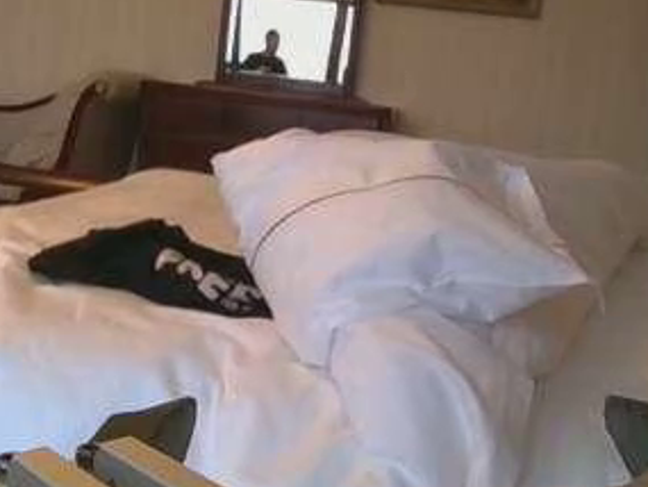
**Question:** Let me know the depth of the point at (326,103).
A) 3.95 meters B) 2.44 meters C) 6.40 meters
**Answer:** A)

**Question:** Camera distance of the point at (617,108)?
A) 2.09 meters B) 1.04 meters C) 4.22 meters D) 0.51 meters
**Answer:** C)

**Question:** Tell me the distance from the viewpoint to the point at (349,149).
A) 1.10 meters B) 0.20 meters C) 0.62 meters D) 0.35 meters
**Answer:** A)

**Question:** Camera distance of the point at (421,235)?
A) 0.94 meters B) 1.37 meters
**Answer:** A)

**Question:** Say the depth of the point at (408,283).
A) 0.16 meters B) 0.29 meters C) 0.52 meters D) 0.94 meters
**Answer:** D)

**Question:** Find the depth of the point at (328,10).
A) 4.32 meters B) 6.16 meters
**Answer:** A)

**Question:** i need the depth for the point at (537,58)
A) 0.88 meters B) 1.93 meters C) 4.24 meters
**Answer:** C)

